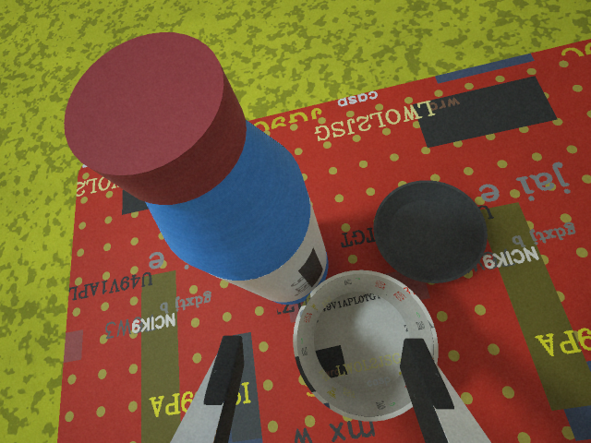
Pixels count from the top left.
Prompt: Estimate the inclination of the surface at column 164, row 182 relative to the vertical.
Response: roughly 0°

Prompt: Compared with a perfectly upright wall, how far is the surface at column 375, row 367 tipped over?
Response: roughly 90°

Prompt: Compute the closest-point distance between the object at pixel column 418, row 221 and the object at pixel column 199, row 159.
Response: roughly 2.7 centimetres

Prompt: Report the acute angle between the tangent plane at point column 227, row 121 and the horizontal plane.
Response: roughly 90°

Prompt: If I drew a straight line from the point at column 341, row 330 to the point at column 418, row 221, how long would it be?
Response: roughly 7.4 centimetres

